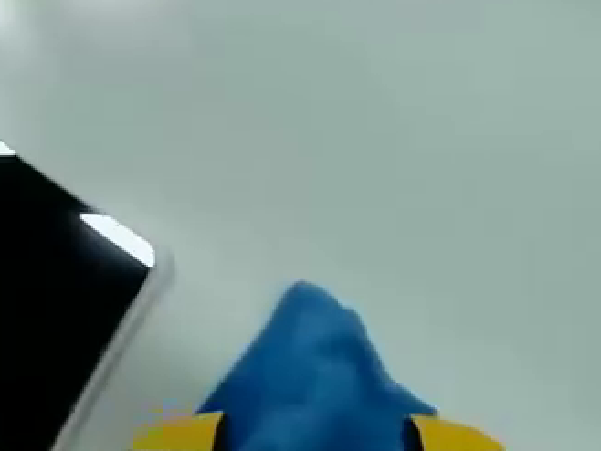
<question>Which one is closer to the lens, the surface at [439, 103] or the blue cloth at [307, 430], in this image?</question>
<answer>Should be the blue cloth at [307, 430].</answer>
<question>How far away does the surface at [121, 179] sit from the point where this was shot? Answer in cm.</question>
<answer>It's roughly 22.3 cm from the lens.</answer>
<question>For this image, determine the depth of the surface at [42, 90]. Answer in cm.</question>
<answer>Estimated at 28.1 cm.</answer>
<question>the surface at [417, 77] vs the surface at [143, 31], which is further away</question>
<answer>My answer is the surface at [143, 31].</answer>
<question>Say the depth of the surface at [94, 163]. Answer in cm.</question>
<answer>Roughly 23.2 cm from the viewpoint.</answer>
